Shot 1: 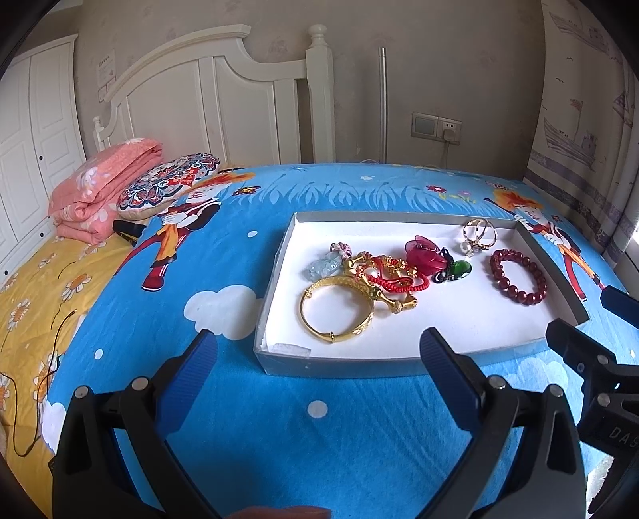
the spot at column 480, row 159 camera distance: 0.670m.
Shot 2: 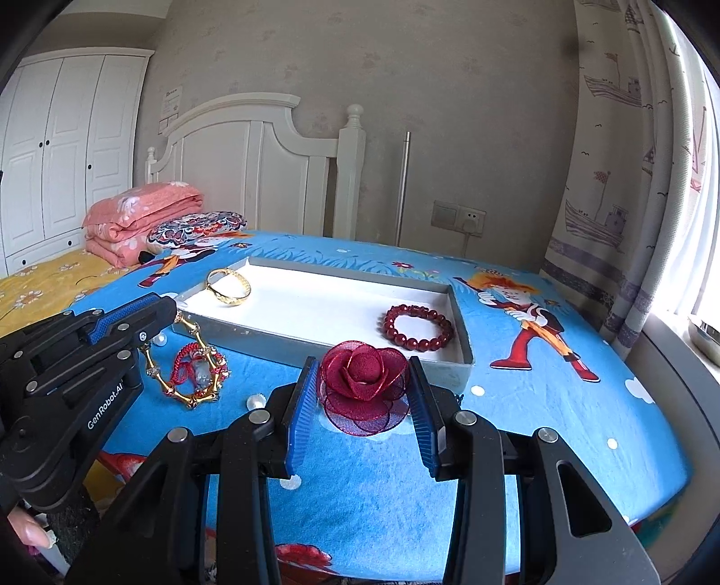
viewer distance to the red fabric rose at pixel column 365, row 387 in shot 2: 0.106m.
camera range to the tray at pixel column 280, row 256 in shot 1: 0.206m.
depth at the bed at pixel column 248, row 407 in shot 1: 0.136m.
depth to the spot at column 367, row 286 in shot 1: 0.188m.
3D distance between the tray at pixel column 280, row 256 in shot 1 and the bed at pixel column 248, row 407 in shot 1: 0.123m.
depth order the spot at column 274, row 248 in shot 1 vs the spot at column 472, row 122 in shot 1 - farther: The spot at column 472, row 122 in shot 1.
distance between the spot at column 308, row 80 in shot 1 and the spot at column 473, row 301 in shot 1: 0.760m.
